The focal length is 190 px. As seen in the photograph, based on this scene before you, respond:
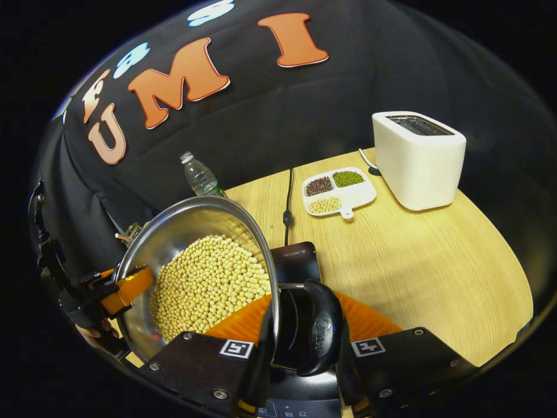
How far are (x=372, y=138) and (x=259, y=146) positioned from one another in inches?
15.41

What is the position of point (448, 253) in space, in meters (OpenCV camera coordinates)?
(0.252, 0.076, 0.181)

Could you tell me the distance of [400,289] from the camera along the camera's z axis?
0.611 feet

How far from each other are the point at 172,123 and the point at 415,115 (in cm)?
69.8

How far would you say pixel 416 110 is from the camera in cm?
42.0

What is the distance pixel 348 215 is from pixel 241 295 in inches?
9.41

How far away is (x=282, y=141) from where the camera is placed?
57.2 centimetres

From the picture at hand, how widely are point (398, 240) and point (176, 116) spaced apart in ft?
2.338

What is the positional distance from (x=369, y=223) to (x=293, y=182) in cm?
27.0

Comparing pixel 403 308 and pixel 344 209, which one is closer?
pixel 403 308

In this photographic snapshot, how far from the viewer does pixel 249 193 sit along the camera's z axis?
561 mm

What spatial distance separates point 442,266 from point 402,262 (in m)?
0.067

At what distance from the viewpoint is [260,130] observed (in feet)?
1.794

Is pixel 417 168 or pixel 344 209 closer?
pixel 417 168

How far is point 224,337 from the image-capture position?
0.246 feet

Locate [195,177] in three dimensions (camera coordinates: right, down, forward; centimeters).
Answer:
(-19.6, -8.3, 39.8)

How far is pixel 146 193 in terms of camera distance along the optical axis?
707 millimetres

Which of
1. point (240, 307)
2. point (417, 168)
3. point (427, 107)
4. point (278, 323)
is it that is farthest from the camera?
point (427, 107)

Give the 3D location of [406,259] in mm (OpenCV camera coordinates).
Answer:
(185, 85, 214)

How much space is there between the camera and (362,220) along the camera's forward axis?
1.016ft

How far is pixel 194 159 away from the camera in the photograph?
38.9 cm

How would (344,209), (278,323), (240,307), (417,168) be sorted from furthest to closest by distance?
(344,209), (417,168), (240,307), (278,323)

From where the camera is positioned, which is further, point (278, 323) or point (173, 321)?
point (173, 321)
